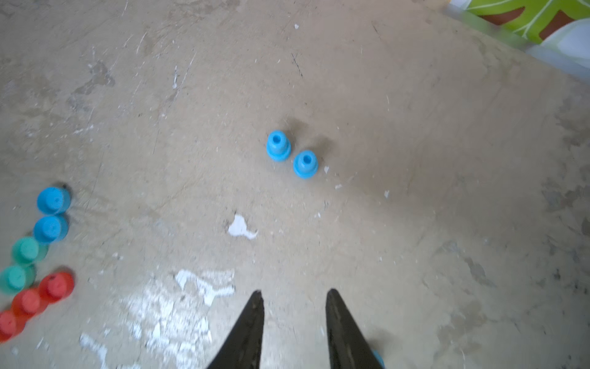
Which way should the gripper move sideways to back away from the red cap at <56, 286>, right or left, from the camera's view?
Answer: right
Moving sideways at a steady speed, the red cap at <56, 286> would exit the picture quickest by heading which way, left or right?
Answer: left
